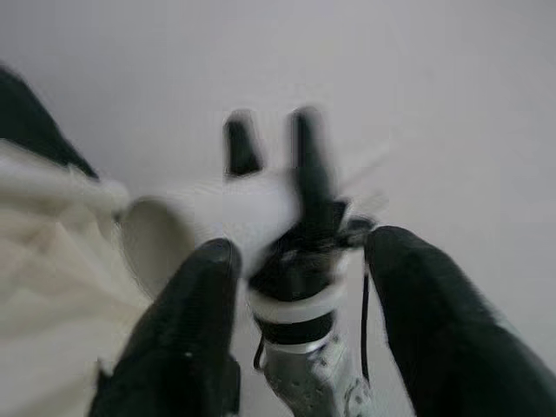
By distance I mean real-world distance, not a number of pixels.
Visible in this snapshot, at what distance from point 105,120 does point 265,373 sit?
0.790 m

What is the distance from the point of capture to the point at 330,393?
24.5cm

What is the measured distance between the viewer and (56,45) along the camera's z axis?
34.01 inches

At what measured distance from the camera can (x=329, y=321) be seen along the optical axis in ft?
0.752

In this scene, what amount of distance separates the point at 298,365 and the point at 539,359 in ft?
0.616

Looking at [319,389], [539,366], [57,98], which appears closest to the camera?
[539,366]

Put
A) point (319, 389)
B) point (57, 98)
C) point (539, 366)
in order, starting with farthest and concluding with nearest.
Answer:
point (57, 98)
point (319, 389)
point (539, 366)

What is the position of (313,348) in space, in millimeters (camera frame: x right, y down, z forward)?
(22, 91, 230)

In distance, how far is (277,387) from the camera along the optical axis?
0.257 meters

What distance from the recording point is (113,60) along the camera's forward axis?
86.4cm

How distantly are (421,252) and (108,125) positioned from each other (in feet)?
3.013

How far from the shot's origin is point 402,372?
0.074m

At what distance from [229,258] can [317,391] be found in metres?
0.198

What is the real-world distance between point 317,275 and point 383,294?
5.19 inches

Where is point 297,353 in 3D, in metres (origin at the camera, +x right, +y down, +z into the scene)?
(0.012, 0.095, 0.232)

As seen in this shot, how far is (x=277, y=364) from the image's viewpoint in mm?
243

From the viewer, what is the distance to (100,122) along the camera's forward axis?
852mm

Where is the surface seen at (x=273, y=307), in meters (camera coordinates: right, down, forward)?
(-0.004, 0.061, 0.218)

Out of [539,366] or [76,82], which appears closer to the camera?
[539,366]

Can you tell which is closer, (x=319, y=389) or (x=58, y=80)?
(x=319, y=389)

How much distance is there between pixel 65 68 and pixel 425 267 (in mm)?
1025

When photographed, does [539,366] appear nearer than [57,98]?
Yes

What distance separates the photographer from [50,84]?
85.5cm
